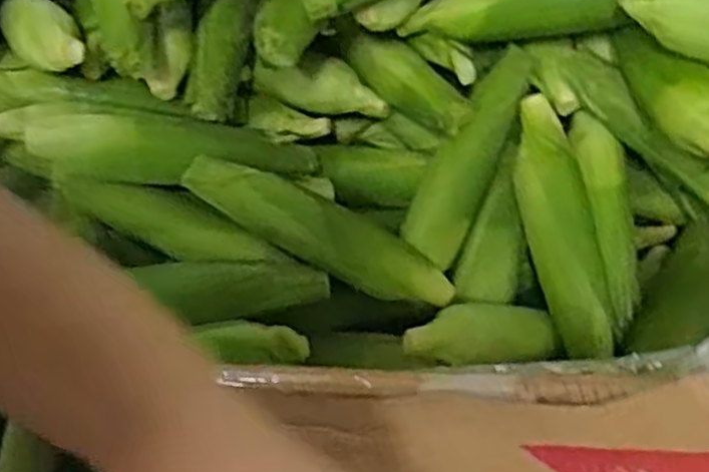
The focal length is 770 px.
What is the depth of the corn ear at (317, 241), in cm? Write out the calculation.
Edge pixels: (190, 164), (452, 301)
True size ≈ 25.7 cm
Size in pixels = √((452 - 190)² + (301 - 164)²) = 296 px
Distance = focal length · true size / size in pixels = 770 · 25.7 / 296 = 66.9 cm
